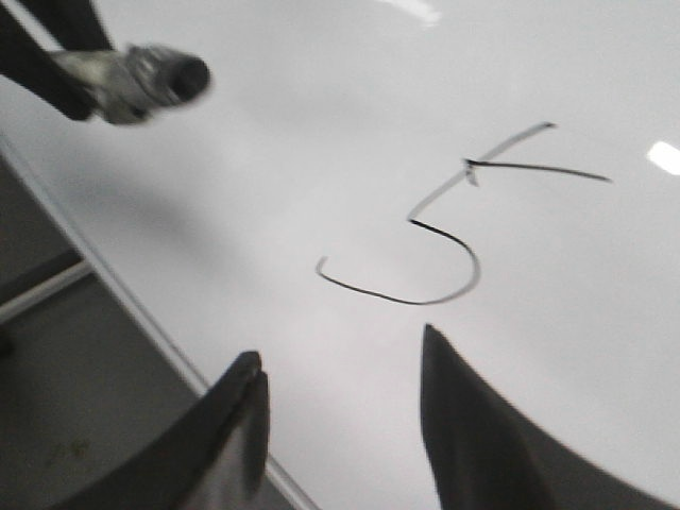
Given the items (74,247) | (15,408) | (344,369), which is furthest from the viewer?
(15,408)

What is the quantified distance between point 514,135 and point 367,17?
0.134 meters

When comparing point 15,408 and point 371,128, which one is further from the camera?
point 15,408

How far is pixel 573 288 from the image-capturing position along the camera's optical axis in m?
0.311

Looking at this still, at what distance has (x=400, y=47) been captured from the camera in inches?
13.96

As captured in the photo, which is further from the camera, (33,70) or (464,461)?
(33,70)

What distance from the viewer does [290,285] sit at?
0.418m

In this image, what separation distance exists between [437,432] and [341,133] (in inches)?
12.05

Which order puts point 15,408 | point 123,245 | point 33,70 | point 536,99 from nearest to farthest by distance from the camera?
point 33,70
point 536,99
point 123,245
point 15,408

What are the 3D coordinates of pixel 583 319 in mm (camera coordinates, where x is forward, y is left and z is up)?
(309, -145, -45)

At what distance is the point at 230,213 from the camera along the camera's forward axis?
1.459ft

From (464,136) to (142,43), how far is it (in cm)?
31.9

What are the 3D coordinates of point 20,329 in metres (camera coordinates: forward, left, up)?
(1.217, 0.728, -0.201)

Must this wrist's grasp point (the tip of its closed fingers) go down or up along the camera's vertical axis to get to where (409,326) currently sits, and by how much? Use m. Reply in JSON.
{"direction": "down", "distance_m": 0.027}

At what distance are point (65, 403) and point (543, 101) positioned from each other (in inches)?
45.85

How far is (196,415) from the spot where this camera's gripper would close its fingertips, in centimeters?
4.1

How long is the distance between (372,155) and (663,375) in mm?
220

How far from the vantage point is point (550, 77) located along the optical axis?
30.8 cm

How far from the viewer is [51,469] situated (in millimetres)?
1051

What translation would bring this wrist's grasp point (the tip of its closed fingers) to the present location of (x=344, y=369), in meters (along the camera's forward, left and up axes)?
(0.282, -0.003, -0.064)

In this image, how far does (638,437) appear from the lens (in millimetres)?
299

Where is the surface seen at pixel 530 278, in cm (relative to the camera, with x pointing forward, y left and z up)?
(32.2, -11.9, -2.2)

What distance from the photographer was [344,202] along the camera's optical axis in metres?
0.386

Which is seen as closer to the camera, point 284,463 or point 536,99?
point 536,99

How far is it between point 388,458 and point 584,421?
142 millimetres

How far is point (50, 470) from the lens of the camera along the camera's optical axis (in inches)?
41.32

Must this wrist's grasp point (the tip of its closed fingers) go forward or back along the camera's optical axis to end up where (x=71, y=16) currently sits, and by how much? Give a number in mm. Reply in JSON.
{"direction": "forward", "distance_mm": 90}
